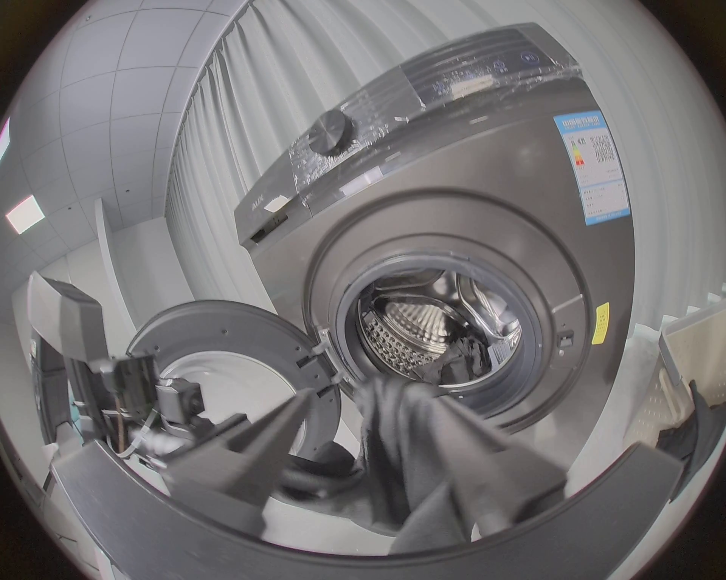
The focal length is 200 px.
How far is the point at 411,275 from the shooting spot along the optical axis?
548mm

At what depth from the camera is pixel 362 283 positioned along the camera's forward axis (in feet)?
0.923

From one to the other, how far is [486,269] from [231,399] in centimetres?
43.9

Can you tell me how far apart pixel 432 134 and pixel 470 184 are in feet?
0.210

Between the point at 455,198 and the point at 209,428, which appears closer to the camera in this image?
the point at 209,428

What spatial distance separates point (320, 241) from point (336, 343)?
19.2cm

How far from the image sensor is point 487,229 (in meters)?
0.184

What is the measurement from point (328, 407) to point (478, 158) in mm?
459

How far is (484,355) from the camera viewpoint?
468 millimetres

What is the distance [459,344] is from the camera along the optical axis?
498 mm

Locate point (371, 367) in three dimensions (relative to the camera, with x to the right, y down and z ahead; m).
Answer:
(0.015, 0.164, 0.393)

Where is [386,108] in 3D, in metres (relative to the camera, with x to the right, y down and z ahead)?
(0.025, -0.197, 0.166)

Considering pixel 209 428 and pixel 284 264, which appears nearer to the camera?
pixel 209 428

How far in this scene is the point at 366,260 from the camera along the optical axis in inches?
10.69

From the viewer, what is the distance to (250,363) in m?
0.297

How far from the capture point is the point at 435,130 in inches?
6.18

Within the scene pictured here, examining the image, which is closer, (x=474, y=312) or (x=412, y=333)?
(x=474, y=312)
